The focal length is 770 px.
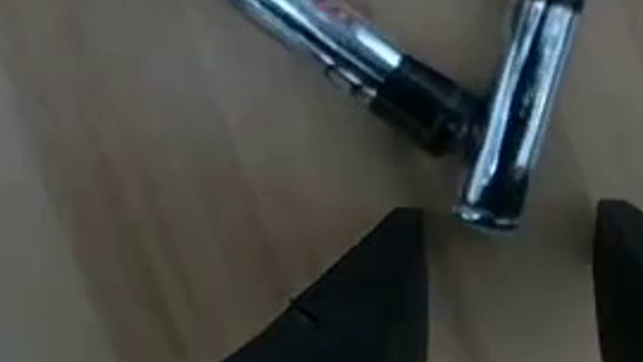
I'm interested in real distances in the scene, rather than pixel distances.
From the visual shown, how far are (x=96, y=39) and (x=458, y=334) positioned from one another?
0.07 metres

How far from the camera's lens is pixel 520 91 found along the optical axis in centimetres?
10.1

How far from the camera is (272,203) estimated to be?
0.377ft

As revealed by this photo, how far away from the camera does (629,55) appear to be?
10.5 cm

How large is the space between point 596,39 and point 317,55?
3.9 centimetres

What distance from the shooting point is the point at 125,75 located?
115mm

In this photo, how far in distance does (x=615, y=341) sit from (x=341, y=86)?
49mm

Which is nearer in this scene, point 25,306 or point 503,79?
point 503,79

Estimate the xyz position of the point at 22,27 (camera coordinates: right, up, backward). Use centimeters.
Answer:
(-4.2, 2.2, -11.6)

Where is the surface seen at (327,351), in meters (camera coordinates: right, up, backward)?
(0.001, -0.014, -0.069)

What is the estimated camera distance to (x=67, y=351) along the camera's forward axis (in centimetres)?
12.2

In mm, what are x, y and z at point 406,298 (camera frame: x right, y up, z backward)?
(9, -12, -82)

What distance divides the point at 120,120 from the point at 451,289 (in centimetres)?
5.4

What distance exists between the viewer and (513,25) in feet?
0.33

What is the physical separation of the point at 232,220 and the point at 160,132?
0.64 inches

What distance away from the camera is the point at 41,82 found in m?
0.12

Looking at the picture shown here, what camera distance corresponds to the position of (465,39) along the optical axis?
107 mm

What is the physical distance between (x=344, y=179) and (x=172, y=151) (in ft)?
0.08

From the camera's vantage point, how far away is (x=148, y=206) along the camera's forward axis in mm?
117
